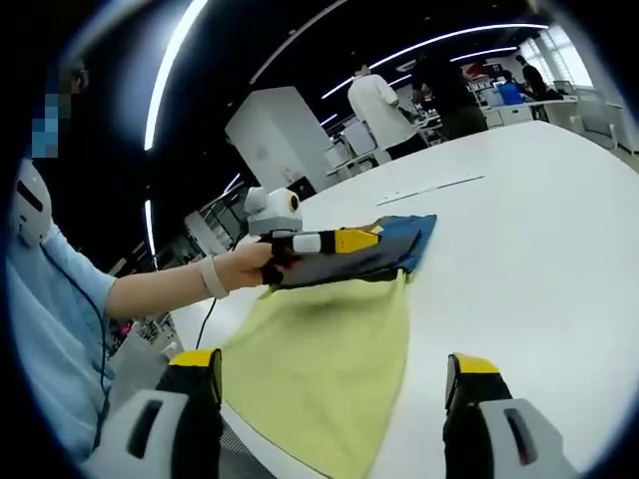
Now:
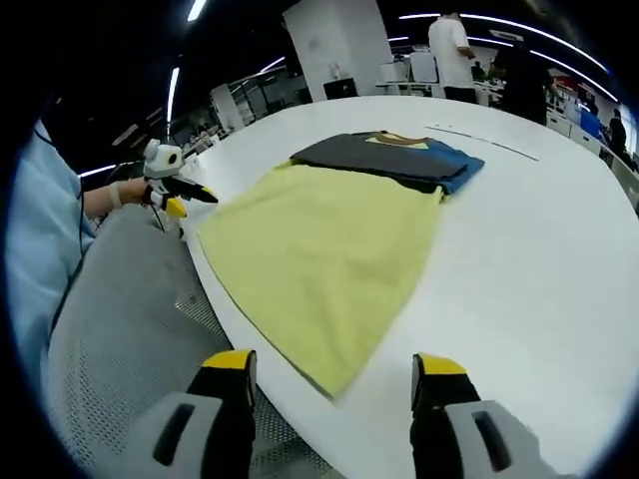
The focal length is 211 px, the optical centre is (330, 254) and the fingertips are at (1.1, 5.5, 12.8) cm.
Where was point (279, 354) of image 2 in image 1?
[302, 464]
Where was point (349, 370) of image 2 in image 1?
[364, 461]
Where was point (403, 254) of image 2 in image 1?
[384, 350]
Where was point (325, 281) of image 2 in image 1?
[324, 395]
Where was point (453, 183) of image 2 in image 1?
[412, 257]
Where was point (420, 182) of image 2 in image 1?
[383, 272]
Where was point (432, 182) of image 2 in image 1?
[393, 267]
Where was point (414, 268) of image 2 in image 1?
[398, 357]
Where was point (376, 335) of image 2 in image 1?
[379, 426]
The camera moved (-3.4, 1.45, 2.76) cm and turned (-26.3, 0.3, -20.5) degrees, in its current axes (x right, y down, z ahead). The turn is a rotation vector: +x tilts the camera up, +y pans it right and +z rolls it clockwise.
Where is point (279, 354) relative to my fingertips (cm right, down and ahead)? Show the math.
In image 1: (302, 464)
Lens distortion: too large to triangulate
Depth by eye ≈ 14.8 cm
Right of the camera ≈ -4.0 cm
Down from the camera ≈ 7.8 cm
Offset = (right, down, depth) - fingertips = (-4.0, 7.8, 14.8) - (1.1, 5.5, 12.8) = (-5.1, 2.3, 2.0) cm
Is that point where the fingertips would close? no
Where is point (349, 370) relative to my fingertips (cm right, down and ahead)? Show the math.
In image 1: (364, 461)
Lens distortion: too large to triangulate
Depth by eye ≈ 12.8 cm
Right of the camera ≈ 1.3 cm
Down from the camera ≈ 7.9 cm
Offset = (right, down, depth) - fingertips = (1.3, 7.9, 12.8) - (1.1, 5.5, 12.8) = (0.2, 2.4, 0.0) cm
Is that point where the fingertips would close? no
